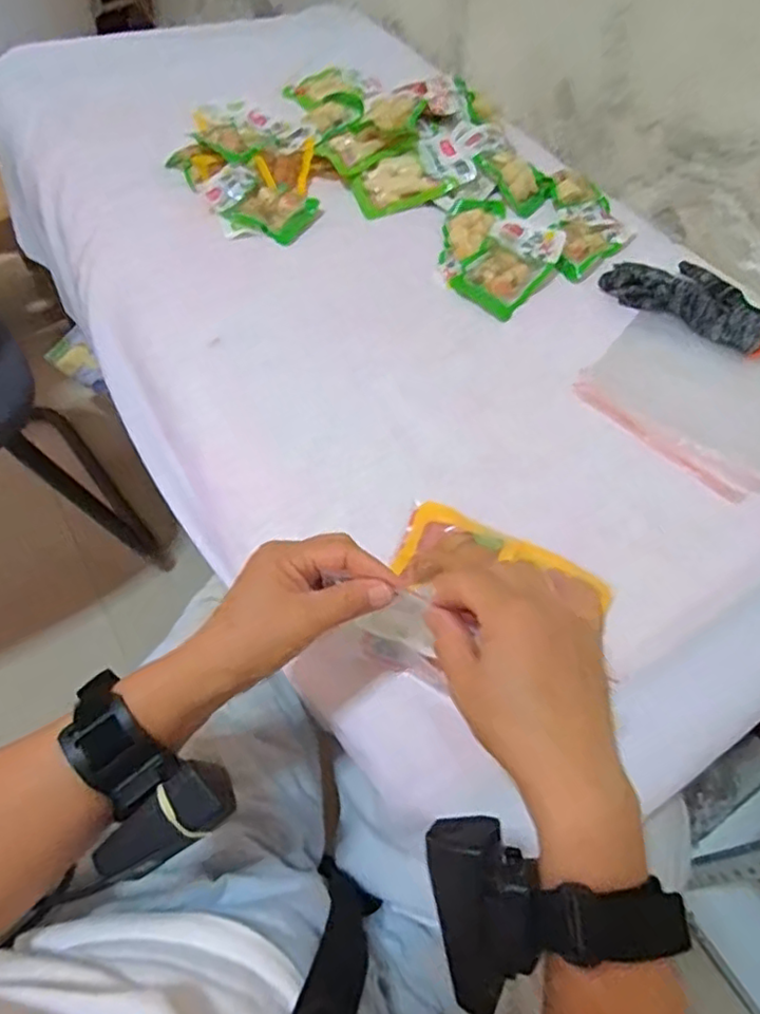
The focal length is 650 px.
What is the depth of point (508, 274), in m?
0.668
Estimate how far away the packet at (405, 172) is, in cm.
75.5
